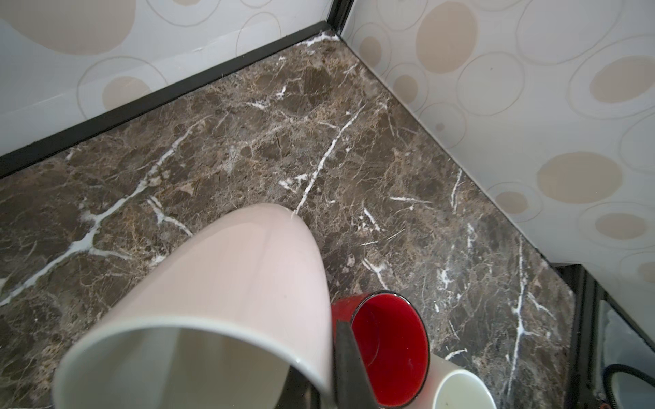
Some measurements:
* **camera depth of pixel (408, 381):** 215 mm
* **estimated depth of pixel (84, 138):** 262 mm
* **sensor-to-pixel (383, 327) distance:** 275 mm
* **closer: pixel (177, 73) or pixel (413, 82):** Pixel (177, 73)
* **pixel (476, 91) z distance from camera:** 435 mm
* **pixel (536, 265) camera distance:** 440 mm
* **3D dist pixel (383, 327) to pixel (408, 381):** 63 mm
